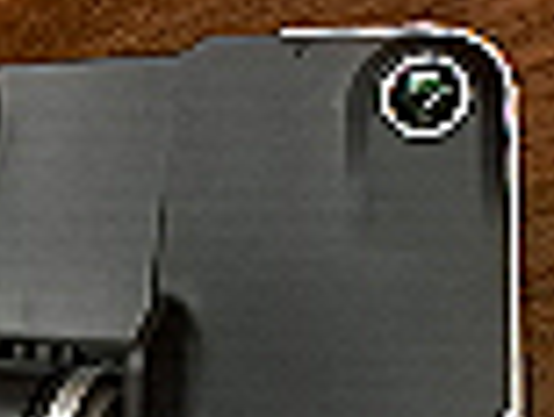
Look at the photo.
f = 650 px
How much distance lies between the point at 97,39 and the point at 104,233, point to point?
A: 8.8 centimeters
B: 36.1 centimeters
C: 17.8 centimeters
B
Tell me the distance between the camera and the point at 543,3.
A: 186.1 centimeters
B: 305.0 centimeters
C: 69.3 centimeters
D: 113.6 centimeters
C
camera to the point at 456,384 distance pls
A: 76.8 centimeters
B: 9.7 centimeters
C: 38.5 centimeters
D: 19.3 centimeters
C
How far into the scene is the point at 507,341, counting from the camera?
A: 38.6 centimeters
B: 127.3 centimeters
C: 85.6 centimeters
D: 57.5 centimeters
A
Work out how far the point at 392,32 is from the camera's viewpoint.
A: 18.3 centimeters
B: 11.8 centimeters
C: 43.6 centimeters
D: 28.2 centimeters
C
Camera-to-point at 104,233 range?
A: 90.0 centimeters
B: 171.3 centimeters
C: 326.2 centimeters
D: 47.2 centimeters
D
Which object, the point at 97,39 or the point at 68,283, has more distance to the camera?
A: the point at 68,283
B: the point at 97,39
B
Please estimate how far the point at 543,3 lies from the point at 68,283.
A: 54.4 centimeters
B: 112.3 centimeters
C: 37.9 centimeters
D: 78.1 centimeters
A
